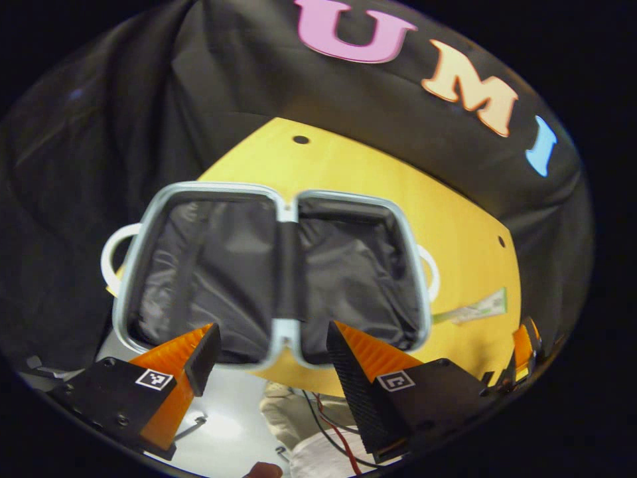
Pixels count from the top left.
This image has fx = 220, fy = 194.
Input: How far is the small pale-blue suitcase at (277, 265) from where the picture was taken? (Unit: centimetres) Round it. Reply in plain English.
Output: Close to 29 cm.
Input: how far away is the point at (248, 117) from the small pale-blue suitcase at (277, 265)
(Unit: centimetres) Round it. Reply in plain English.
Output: That's roughly 71 cm.
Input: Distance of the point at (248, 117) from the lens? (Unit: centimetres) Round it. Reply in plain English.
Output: The point at (248, 117) sits about 66 cm away.
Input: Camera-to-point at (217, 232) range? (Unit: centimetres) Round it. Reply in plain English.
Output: It's 31 cm away.
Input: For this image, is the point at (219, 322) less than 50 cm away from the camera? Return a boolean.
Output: True
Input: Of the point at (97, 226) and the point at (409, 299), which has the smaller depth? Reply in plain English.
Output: The point at (409, 299) is nearer.
